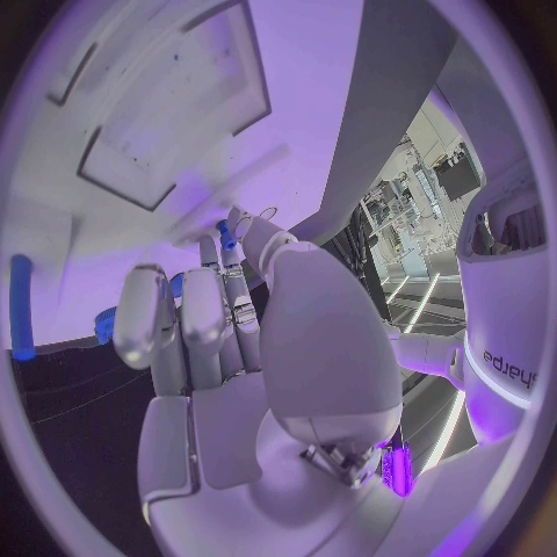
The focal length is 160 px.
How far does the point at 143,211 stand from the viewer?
0.073 meters

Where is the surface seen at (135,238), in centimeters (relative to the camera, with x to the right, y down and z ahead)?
(-9.8, -2.3, 8.5)

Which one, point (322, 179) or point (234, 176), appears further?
point (322, 179)

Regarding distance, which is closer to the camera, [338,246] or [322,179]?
[322,179]

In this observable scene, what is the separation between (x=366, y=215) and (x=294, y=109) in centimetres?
336.8

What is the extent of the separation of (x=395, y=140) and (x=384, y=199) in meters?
3.579

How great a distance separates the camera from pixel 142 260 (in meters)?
0.107

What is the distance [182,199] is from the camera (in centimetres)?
8.6

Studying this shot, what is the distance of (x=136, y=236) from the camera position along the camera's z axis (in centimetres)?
8.4

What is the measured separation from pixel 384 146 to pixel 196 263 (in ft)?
0.906

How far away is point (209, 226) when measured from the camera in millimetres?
127

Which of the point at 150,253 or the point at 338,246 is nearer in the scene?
the point at 150,253

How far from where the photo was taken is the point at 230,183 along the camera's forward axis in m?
0.099

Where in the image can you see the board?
(174, 94)

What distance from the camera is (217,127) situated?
0.047 meters

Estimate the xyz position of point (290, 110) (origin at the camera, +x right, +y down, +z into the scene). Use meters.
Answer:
(0.010, -0.078, 0.071)

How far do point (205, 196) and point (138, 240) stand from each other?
0.058 meters

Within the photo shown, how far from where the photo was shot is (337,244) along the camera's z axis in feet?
2.165
